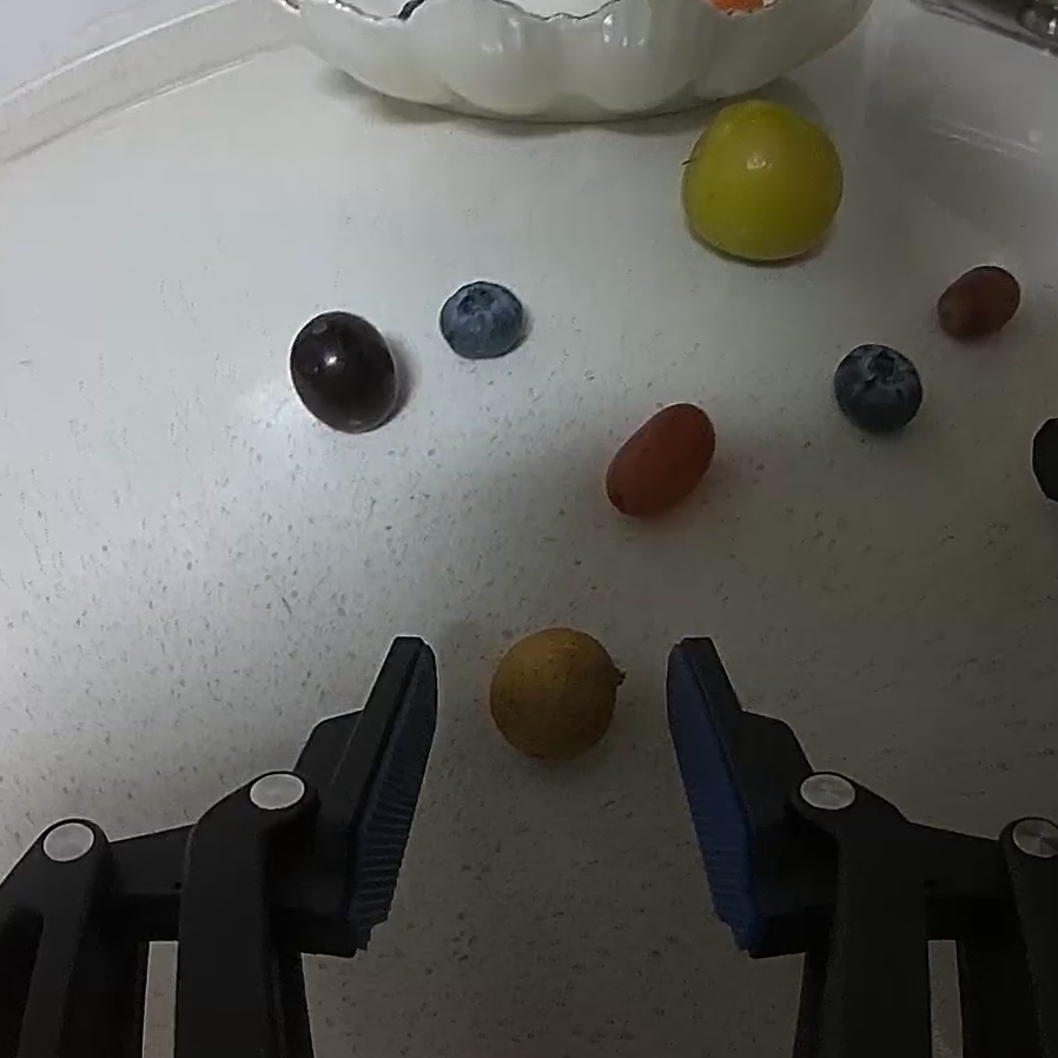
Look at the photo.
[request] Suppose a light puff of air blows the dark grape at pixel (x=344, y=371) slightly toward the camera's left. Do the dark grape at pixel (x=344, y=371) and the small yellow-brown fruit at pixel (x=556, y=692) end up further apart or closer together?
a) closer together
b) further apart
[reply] b
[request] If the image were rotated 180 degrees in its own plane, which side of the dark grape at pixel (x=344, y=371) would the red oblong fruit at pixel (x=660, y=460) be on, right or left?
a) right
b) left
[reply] b
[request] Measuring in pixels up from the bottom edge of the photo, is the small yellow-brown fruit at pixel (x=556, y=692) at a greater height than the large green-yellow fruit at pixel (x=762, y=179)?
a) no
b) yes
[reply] a
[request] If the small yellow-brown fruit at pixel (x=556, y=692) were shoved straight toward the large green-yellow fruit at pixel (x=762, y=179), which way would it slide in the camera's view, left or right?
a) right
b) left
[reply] a
